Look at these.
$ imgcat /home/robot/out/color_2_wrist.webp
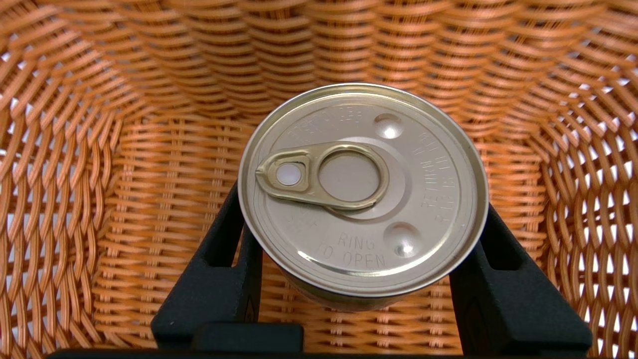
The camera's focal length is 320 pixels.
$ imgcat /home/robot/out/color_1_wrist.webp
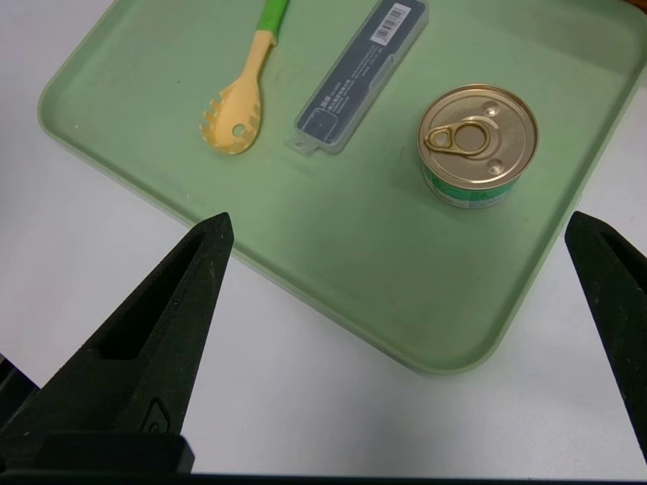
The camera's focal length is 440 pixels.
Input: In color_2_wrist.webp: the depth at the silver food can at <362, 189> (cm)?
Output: 8.8 cm
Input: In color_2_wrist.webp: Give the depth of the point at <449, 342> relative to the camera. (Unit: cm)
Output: 15.7 cm
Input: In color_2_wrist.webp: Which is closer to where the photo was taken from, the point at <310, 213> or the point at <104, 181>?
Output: The point at <310, 213>
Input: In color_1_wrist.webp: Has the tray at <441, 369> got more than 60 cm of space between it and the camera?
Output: No
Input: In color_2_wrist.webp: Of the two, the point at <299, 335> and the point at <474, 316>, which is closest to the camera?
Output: The point at <299, 335>
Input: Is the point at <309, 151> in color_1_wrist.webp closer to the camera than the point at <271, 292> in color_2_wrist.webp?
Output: No
